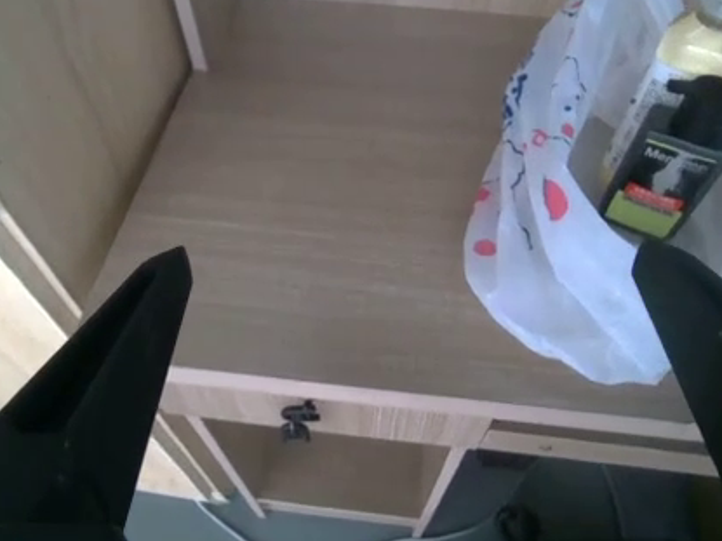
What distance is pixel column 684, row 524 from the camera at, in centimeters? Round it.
98 centimeters
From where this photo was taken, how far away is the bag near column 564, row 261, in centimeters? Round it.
38 centimeters
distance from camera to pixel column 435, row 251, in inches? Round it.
18 inches
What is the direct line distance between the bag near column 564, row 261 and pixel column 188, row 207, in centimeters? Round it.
30 centimeters
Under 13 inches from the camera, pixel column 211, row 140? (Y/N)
N
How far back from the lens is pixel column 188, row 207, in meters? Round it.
0.48 meters
